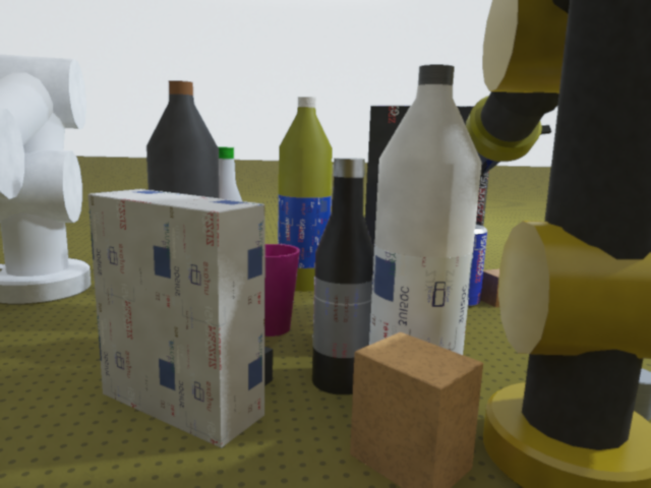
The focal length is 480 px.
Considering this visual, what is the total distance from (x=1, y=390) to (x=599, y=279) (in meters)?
0.530

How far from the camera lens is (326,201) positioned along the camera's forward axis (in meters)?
0.784

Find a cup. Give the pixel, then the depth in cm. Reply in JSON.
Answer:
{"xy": [279, 287], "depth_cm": 59.8}

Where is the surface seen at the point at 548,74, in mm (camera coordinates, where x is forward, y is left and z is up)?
(428, -197, 150)

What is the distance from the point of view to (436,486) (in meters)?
0.339

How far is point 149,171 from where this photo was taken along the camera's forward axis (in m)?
0.594

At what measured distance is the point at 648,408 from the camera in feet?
1.468

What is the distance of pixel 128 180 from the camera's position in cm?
249.1

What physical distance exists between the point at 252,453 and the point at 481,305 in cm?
48.3

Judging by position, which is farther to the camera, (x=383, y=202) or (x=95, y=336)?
(x=95, y=336)

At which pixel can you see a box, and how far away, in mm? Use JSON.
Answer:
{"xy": [415, 411], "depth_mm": 336}

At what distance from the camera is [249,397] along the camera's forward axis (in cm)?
41.8

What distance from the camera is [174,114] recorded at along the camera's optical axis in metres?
0.582

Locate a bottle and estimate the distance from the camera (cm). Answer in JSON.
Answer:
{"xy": [304, 188], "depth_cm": 76.1}

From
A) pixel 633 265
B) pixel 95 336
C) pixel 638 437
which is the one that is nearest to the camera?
pixel 633 265

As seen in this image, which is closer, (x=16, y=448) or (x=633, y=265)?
(x=633, y=265)

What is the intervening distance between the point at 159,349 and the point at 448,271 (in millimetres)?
253

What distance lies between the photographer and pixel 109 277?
1.415 ft

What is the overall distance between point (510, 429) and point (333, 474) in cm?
14.0

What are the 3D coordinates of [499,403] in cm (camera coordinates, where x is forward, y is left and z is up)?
(40.9, -14.7, -13.4)
